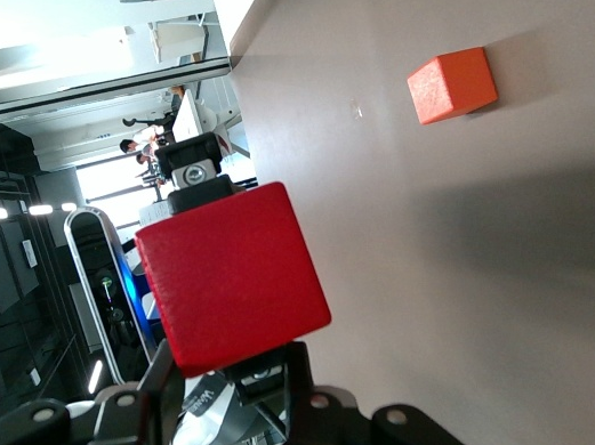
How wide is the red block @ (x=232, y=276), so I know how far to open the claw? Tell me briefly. About 5.7 centimetres, judging by the image.
